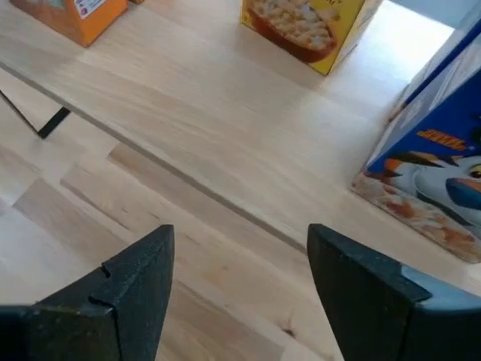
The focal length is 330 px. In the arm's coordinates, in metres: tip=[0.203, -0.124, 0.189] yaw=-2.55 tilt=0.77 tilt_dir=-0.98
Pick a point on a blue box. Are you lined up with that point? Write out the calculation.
Blue box: at (459, 171)
Going straight down, the gripper lands at: (226, 290)
Gap right in the picture ≈ 0.084 m
Gap up in the picture ≈ 0.027 m
Picture right, in the arm's axes = (cos(yaw), sin(yaw)) = (cos(-2.55), sin(-2.55)) = (-0.830, -0.558)
Picture up, in the arm's axes = (-sin(yaw), cos(yaw)) = (0.558, -0.830)
Move = gap right × picture right + gap up × picture up = 0.084 × (-0.830, -0.558) + 0.027 × (0.558, -0.830) = (-0.055, -0.069) m
Goal = tip + move = (0.203, -0.124) + (-0.055, -0.069) = (0.148, -0.193) m
Distance to move = √((-0.055)² + (-0.069)²) = 0.088 m
Lined up (within 0.02 m)? 0.088 ≥ 0.02, so no
